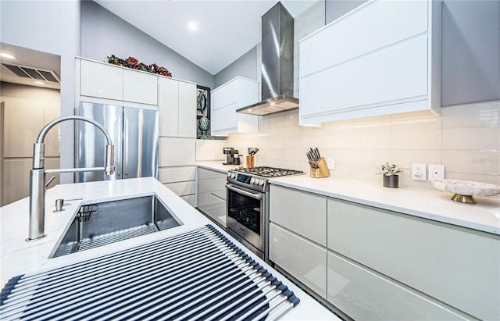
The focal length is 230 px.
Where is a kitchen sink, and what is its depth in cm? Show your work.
Location: (114, 223)
Endpoints: (53, 250), (166, 209)
Size in the image = √((166 - 53)² + (250 - 209)²) = 120 px
Real size ≈ 62.7 cm
Depth = focal length · real size / size in the image = 230 · 62.7 / 120 = 120.2 cm
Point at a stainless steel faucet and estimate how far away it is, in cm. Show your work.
Location: (41, 175)
Endpoints: (26, 239), (91, 120)
Size in the image = √((91 - 26)² + (239 - 120)²) = 136 px
Real size ≈ 46.1 cm
Depth = focal length · real size / size in the image = 230 · 46.1 / 136 = 78.0 cm
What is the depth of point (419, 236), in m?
0.995
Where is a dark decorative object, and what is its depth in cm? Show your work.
Location: (138, 65)
Endpoints: (106, 58), (171, 73)
Size in the image = √((171 - 106)² + (73 - 58)²) = 67 px
Real size ≈ 75.1 cm
Depth = focal length · real size / size in the image = 230 · 75.1 / 67 = 257.8 cm
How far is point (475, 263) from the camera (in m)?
0.879
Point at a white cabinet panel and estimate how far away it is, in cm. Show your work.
Location: (371, 81)
Endpoints: (301, 101), (426, 64)
Size in the image = √((426 - 301)² + (101 - 64)²) = 130 px
Real size ≈ 77.4 cm
Depth = focal length · real size / size in the image = 230 · 77.4 / 130 = 136.9 cm
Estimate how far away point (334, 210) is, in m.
1.285
